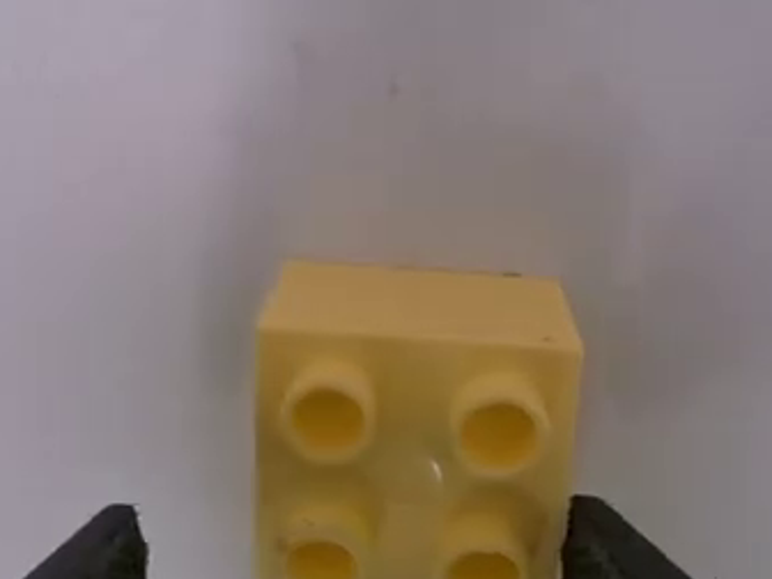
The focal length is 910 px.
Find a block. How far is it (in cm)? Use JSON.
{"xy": [417, 389], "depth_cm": 8.5}
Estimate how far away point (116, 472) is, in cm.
11.5
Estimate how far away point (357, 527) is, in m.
0.085
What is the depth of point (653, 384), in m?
0.106
